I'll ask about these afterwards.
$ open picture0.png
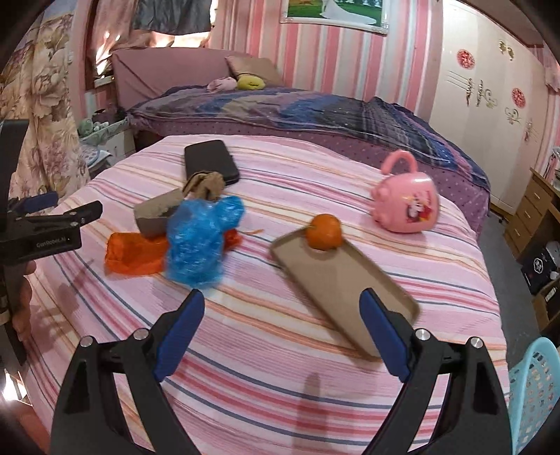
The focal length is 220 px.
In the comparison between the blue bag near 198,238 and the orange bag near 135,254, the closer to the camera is the blue bag.
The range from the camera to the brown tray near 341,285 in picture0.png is 7.2 inches.
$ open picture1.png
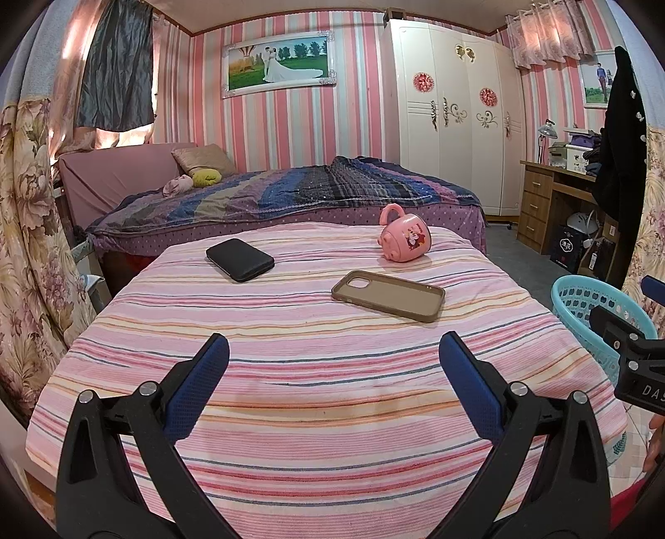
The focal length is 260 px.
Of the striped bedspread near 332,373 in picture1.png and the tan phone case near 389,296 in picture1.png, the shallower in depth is the striped bedspread.
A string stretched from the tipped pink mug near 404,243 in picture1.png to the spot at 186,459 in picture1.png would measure 16.1 inches.
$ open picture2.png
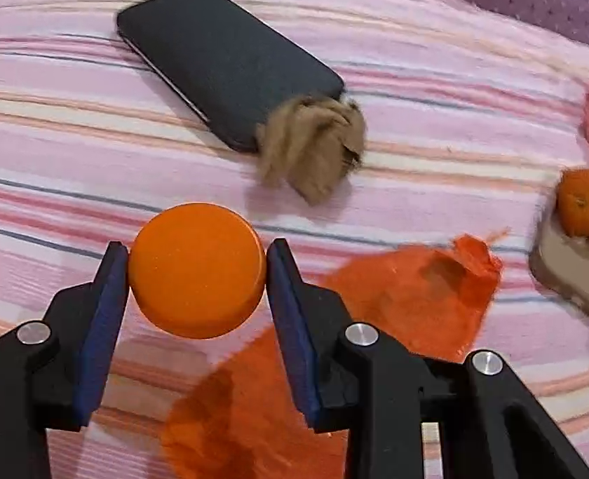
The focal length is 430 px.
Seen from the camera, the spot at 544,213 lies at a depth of 8.2 inches.
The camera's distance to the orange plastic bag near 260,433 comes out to 5.3 inches.
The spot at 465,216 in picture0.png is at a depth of 25.1 inches.
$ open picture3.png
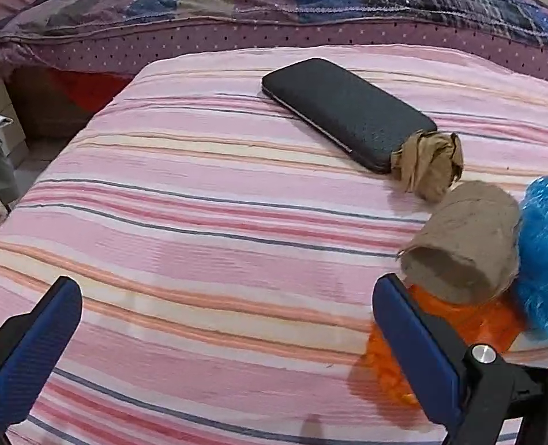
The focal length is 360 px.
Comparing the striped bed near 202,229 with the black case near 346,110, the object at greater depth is the black case.
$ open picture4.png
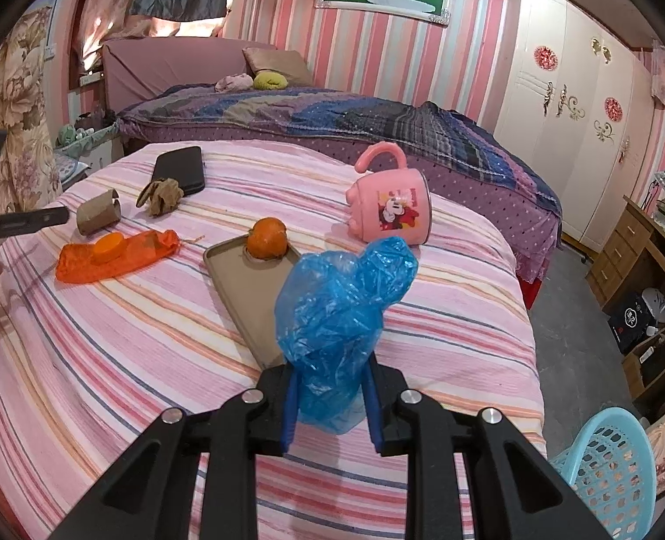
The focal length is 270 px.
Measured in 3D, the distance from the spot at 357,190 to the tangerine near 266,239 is 3.7 inches.
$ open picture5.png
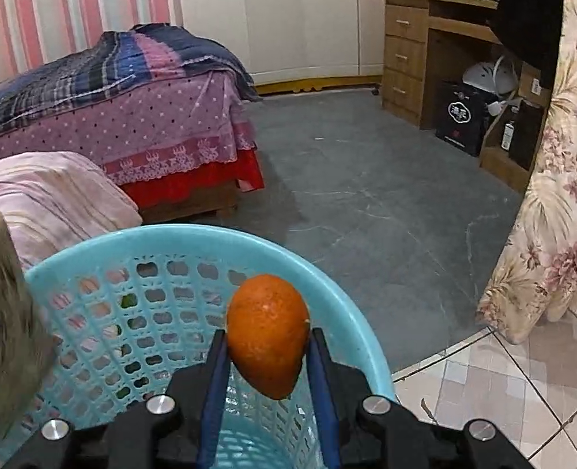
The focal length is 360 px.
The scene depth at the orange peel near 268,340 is 4.2 inches.
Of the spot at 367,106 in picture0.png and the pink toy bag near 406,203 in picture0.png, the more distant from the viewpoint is the spot at 367,106 in picture0.png.
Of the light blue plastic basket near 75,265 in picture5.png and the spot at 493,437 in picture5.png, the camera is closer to the spot at 493,437 in picture5.png.
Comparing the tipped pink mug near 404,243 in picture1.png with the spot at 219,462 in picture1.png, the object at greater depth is the tipped pink mug near 404,243 in picture1.png.
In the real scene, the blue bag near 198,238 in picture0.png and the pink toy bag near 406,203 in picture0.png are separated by 8.5 inches, point to point.
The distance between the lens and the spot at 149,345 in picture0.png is 2.4 inches.
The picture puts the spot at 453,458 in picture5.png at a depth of 2.5 inches.
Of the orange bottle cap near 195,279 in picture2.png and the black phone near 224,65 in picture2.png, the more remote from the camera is the black phone.
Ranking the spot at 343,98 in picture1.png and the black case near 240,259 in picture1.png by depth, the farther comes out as the spot at 343,98 in picture1.png.
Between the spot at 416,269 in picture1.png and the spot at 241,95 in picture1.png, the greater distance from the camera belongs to the spot at 241,95 in picture1.png.
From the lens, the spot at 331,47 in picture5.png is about 87.7 inches away.
